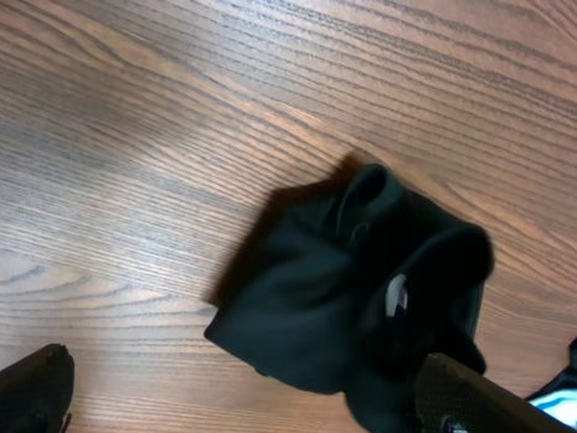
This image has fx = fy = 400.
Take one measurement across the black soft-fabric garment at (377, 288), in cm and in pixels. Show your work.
Actual size ~ 18.7 cm
Opposite edges: (313, 391), (432, 202)
Size in the image = sqrt((432 - 313)**2 + (391 - 202)**2) = 223 px
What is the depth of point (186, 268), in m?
0.302
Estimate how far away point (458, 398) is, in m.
0.078
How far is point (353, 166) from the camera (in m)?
0.287
